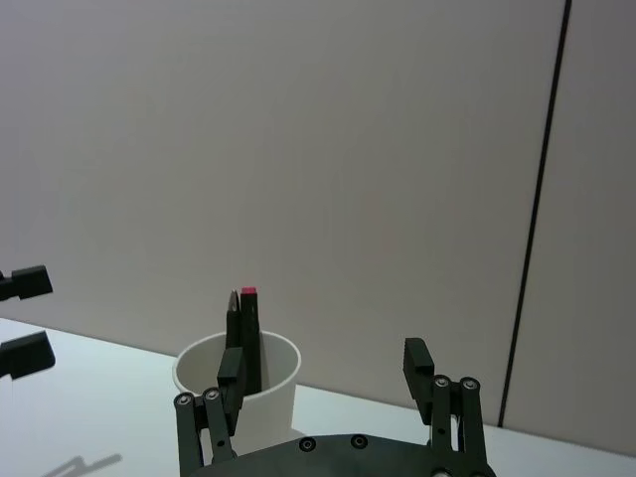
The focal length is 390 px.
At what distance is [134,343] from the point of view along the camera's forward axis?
0.515m

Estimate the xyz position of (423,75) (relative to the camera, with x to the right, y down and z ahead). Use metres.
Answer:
(0.086, -0.131, 0.310)

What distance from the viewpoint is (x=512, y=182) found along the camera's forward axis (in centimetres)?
31.3

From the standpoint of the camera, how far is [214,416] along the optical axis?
0.134 metres

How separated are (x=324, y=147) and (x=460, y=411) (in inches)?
10.46

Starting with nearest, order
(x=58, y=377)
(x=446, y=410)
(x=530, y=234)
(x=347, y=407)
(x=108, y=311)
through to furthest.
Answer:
(x=446, y=410) → (x=530, y=234) → (x=347, y=407) → (x=58, y=377) → (x=108, y=311)

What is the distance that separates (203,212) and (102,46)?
195 millimetres

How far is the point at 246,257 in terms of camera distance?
422 millimetres

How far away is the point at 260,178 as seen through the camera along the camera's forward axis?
1.269 ft

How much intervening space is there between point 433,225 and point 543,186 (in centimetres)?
8.9

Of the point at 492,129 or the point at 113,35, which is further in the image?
the point at 113,35

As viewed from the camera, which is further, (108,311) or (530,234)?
(108,311)

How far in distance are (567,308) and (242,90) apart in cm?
34.5

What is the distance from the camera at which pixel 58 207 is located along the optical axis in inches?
18.97

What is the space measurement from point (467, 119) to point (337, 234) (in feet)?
0.495

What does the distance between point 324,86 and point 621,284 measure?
0.954 ft

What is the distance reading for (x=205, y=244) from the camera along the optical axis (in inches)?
17.08

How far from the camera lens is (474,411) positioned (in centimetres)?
13.2

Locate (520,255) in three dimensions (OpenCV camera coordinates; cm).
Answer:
(17.2, 1.4, 32.8)

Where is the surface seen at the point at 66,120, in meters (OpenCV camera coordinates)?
(-0.281, -0.133, 0.437)

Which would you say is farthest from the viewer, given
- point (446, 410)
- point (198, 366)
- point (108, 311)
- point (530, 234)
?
point (108, 311)

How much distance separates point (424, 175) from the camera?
1.095ft

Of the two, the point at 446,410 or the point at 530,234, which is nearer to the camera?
the point at 446,410
